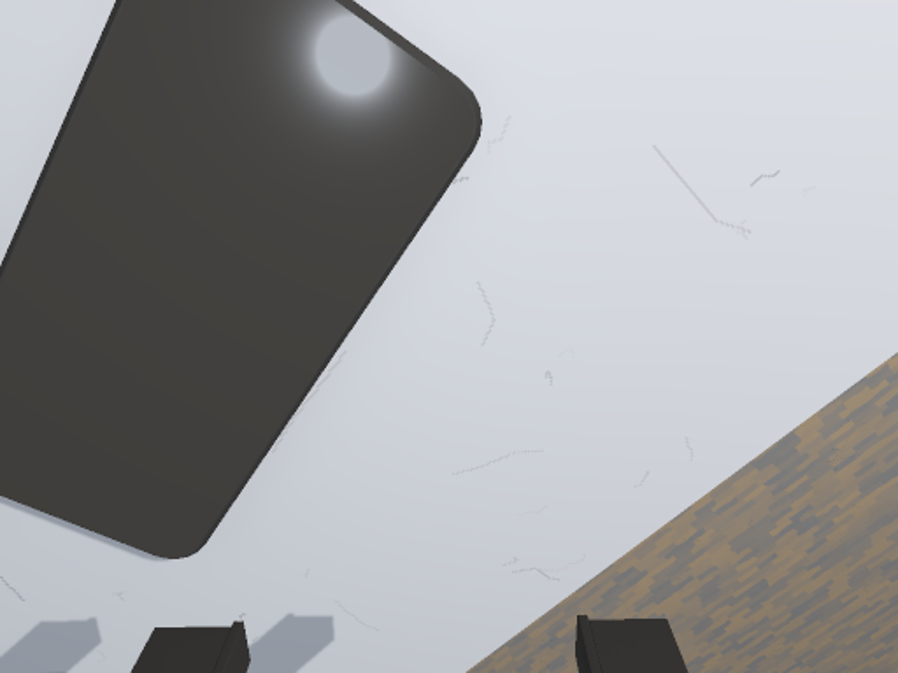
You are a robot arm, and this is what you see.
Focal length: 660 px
### Fingertip proximity: the phone near (207,251) or the surface at (83,544)?
That would be the phone near (207,251).

### vertical distance from gripper axis to the surface at (514,100) (end-effector frame)?
I'd say 9.0 cm up.

### The surface at (514,100) sits on which side of the fingers, left or right?
The surface at (514,100)? right.

### Tell me the gap between the fingertips and the surface at (21,276).
Approximately 12.1 cm.

### How far ahead along the tool axis is the surface at (514,100) from the TCP?
The surface at (514,100): 7.2 cm.

